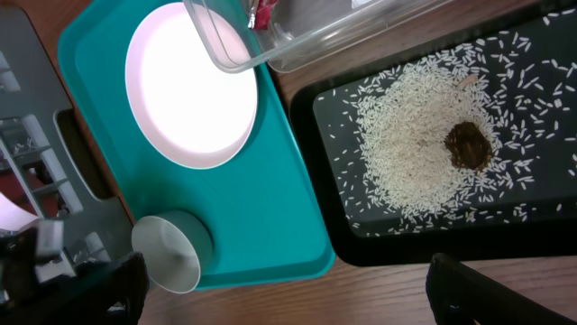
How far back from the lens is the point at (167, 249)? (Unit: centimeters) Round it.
45 cm
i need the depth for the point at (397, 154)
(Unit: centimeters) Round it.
28 cm
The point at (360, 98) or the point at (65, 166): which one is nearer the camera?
the point at (360, 98)
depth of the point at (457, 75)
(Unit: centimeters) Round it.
25 cm
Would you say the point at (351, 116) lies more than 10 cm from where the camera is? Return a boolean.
true
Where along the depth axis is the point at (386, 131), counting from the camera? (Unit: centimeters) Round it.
28 cm
